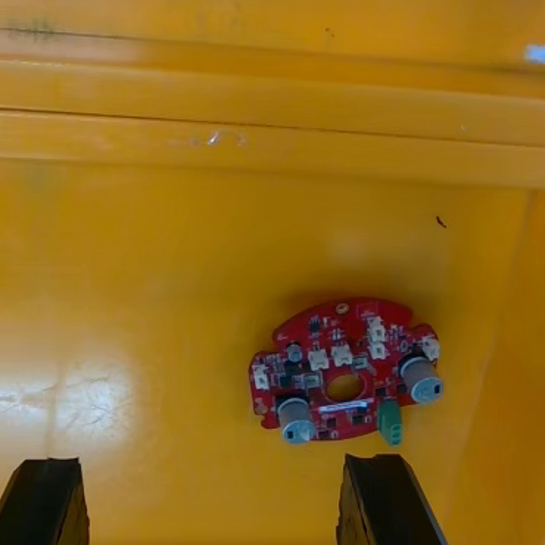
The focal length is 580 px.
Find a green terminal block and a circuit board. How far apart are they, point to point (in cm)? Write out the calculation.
Green terminal block: at (389, 414), depth ≈ 28.2 cm
Circuit board: at (348, 361), depth ≈ 27.1 cm
Gap in the image plane ≈ 3.7 cm
Depth gap = 28.2 - 27.1 = 1.1 cm
Distance = √(gap in the image plane² + depth gap²) = √(3.7² + 1.1²) = 3.9 cm
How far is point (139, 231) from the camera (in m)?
0.26
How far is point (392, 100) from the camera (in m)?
0.18
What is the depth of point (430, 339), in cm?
27.3
